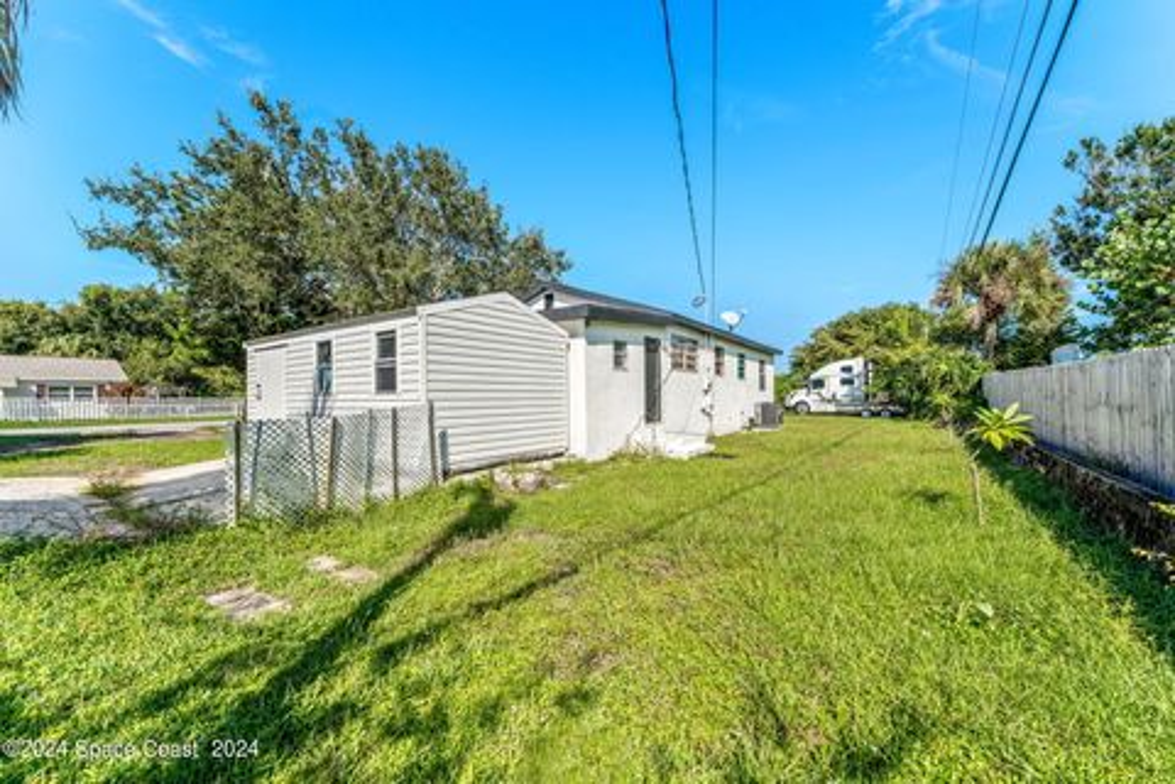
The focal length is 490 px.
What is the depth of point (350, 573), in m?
4.057
